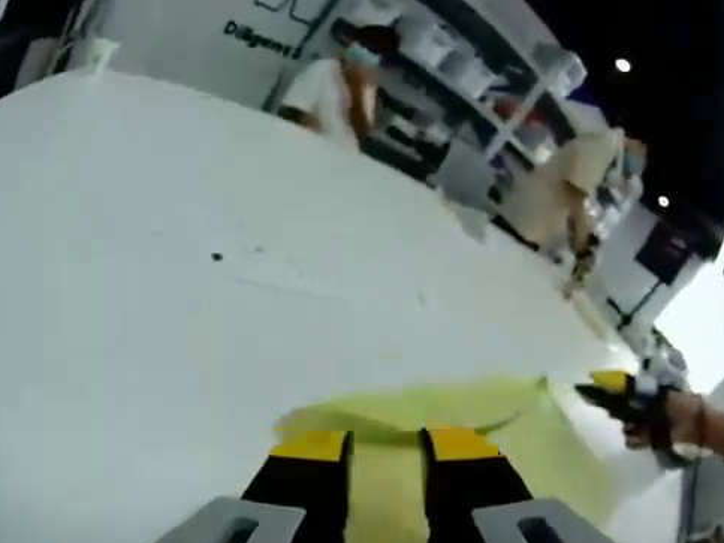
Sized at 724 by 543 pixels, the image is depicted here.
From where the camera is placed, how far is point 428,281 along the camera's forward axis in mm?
413

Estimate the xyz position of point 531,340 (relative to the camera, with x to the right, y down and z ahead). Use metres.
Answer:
(0.282, 0.113, 0.466)

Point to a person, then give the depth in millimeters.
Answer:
(334,78), 1185 millimeters

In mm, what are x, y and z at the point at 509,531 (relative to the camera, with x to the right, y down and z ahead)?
(30, 54, 44)

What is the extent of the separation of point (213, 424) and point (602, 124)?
467.5 cm

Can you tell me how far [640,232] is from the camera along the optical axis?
11.529 feet

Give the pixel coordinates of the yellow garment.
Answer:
(394, 527)

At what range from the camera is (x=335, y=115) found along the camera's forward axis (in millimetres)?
1232

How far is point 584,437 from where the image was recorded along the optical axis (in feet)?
1.03

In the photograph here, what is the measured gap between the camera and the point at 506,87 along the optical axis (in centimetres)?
243.3

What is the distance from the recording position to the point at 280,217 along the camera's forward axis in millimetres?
342

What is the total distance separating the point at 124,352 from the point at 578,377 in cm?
64.3

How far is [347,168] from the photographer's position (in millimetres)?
644

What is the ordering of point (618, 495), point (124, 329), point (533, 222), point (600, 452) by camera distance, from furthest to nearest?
point (533, 222)
point (600, 452)
point (618, 495)
point (124, 329)

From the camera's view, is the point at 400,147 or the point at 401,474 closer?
the point at 401,474

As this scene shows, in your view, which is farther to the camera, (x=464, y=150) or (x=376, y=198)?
(x=464, y=150)

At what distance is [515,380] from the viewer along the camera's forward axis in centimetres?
32.6

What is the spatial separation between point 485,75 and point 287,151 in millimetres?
1969

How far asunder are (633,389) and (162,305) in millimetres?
468
